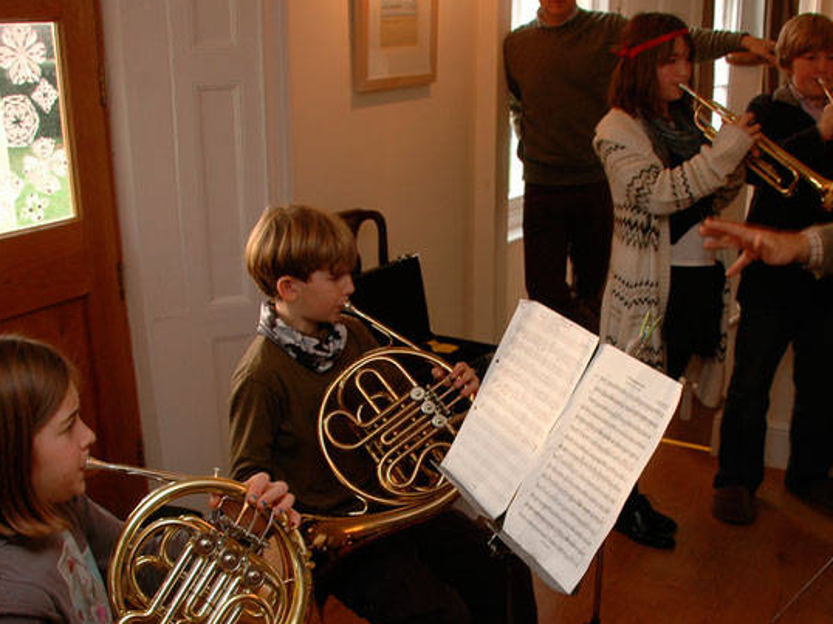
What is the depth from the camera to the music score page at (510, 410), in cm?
161.1
